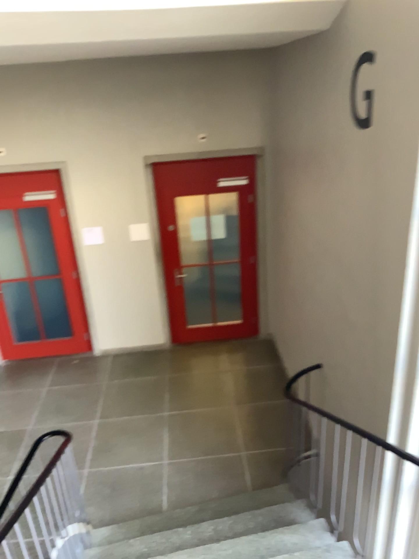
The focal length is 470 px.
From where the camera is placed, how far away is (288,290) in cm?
496

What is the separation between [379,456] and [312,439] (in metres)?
0.97

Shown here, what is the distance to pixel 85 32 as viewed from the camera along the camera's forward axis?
261cm

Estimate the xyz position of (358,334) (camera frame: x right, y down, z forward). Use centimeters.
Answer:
(97, 37, 309)

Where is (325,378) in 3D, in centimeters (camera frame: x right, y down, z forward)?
(96, 83, 392)

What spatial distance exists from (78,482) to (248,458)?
151 cm

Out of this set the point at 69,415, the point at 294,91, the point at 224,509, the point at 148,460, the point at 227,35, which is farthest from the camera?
the point at 69,415

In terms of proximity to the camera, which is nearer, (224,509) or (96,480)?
(224,509)

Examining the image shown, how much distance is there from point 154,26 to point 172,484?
3.50 metres

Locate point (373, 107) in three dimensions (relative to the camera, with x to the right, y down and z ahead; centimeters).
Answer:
(88, -92, 255)

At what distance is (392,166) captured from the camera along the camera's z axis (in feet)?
7.73

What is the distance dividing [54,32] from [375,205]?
2.00 metres

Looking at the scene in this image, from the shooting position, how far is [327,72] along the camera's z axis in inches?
125

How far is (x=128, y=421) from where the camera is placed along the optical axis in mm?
4852

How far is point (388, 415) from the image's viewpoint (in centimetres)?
261

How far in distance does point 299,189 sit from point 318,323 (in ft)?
3.95

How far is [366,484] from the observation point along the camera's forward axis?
2.85m

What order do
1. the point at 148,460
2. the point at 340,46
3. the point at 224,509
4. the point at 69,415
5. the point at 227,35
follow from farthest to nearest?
the point at 69,415 → the point at 148,460 → the point at 224,509 → the point at 227,35 → the point at 340,46

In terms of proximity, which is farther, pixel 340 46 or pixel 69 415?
pixel 69 415

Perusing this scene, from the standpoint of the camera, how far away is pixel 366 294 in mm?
2902

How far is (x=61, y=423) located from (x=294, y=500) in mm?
2455

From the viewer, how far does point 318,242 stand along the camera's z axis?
3.79m
